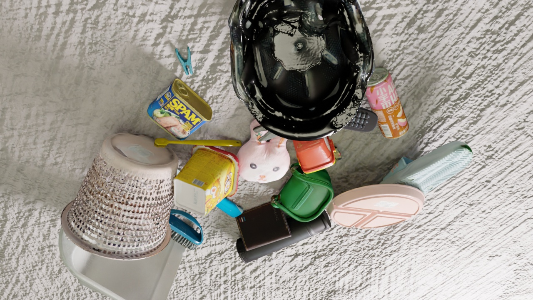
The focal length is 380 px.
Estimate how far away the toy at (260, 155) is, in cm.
83.6
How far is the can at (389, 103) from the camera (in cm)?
77.5
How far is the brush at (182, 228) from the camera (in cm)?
95.4
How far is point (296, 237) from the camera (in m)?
0.95
